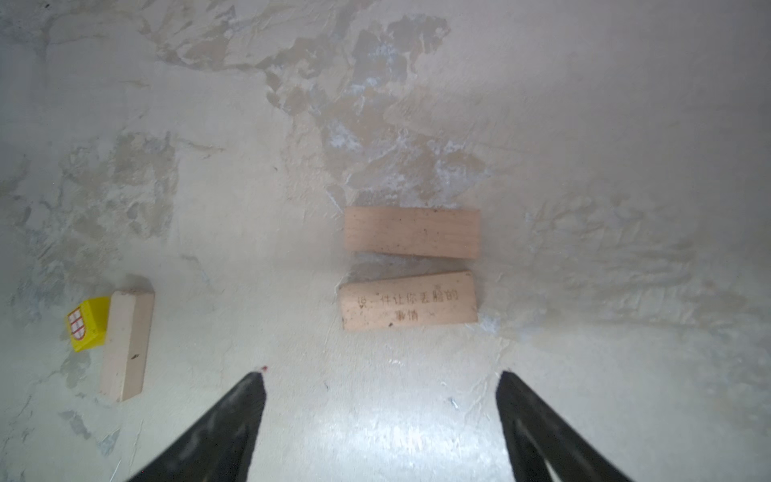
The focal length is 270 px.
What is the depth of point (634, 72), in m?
0.138
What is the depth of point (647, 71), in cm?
13.7
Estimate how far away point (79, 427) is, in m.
0.230
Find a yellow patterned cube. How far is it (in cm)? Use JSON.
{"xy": [85, 323], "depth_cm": 20.6}
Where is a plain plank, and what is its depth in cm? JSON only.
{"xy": [412, 232], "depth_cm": 14.9}
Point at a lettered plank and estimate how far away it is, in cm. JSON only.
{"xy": [408, 301], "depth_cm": 14.7}
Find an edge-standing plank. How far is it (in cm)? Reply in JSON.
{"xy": [127, 346], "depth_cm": 20.2}
